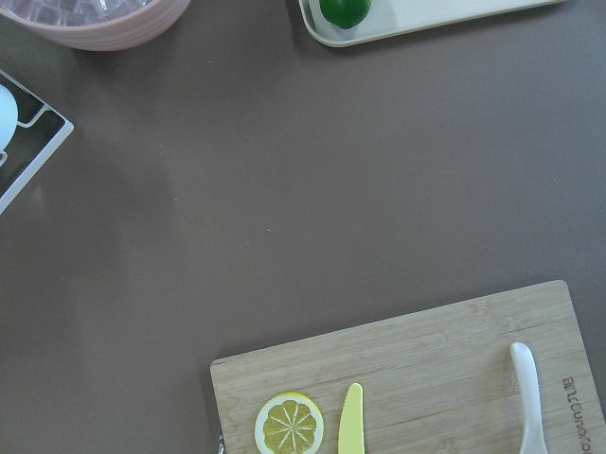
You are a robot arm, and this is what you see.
[request] Quick one: depth of the spot at (44, 211) in mm? Reply in plain English.
[reply] Maybe 404mm.
[request] What's the camera's distance to the spot at (423, 201) in mm? Reply in plain English.
[reply] It's 422mm away.
[request] Please determine how far apart the spot at (423, 201) and the spot at (210, 215) are. I need it in mm. Reply in plain English.
[reply] I'd say 202mm.
